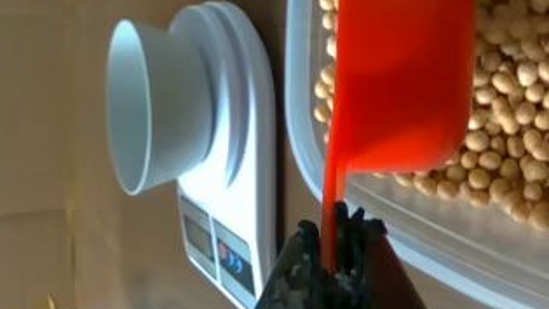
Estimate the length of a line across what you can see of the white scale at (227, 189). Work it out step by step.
Physical size ≈ 22.1 cm
Edges: (218, 2), (234, 305)
Size in the image = √((234 - 218)² + (305 - 2)²) = 303 px
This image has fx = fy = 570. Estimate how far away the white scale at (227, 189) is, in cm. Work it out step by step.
Depth = focal length × physical size / size in the image = 570 × 22.1 / 303 = 41.6 cm
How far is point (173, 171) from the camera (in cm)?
36.9
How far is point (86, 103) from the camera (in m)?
0.973
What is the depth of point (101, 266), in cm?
89.4
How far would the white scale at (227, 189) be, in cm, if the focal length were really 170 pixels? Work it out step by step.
Depth = focal length × physical size / size in the image = 170 × 22.1 / 303 = 12.4 cm
